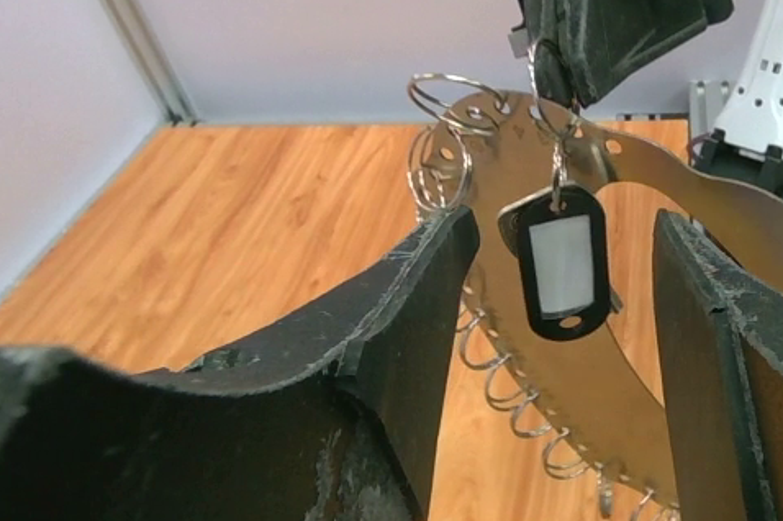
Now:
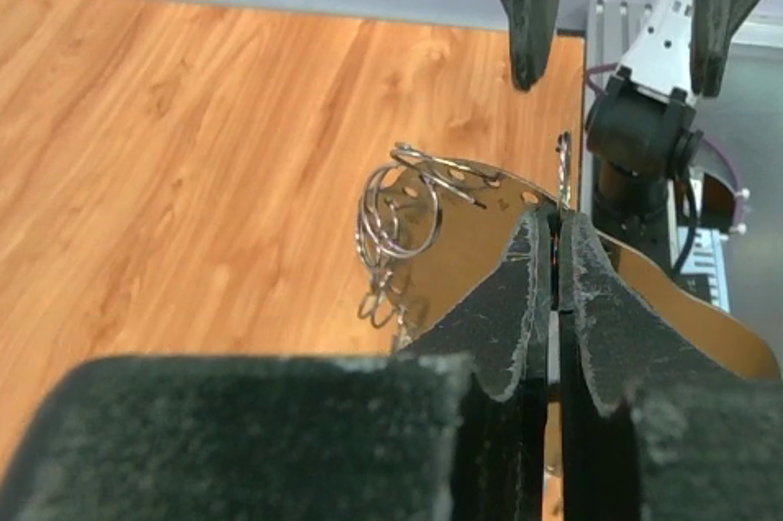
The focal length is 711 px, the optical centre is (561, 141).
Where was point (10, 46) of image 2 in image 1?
[180, 176]
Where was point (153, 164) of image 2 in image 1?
[293, 268]
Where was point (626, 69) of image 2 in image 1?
[719, 131]
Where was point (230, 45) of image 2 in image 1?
[359, 158]
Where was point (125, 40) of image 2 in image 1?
[271, 162]
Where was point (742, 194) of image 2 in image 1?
out of view
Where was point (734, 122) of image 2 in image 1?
out of view
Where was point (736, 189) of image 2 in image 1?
out of view
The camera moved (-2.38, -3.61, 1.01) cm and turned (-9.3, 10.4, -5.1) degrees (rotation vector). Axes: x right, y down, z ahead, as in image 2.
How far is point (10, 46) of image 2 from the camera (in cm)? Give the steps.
Match in image 1: (180, 176)
Lens distortion: too large to triangulate
Depth ≈ 74.6 cm
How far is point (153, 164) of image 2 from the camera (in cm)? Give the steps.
Match in image 1: (293, 268)
Lens distortion: small
Corrected for the turn = (293, 268) rotated by (9.3, -10.4, 5.1) degrees = (132, 125)
Parallax in y = 125 − 164 = -39 px
Pixels from centre = 125 − 141 = -16 px
Depth = (focal length × move down − pixels from centre × move ahead) ÷ parallax = (711 × (-3.61) − (-16) × 1.01) ÷ (-39) = (-2566.71 − (-16.16)) ÷ (-39) = -2550.55 ÷ (-39) = 65.4 cm
